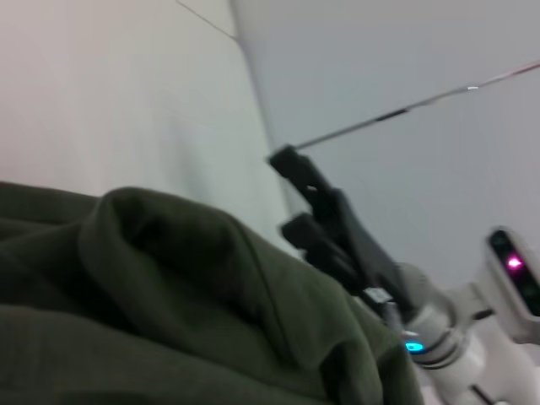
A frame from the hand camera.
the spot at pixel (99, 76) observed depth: 15.5 in
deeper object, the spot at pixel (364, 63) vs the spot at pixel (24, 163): The spot at pixel (364, 63)
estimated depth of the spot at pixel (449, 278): 25.0 in
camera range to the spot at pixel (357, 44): 25.5 in
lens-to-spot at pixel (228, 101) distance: 25.3 in
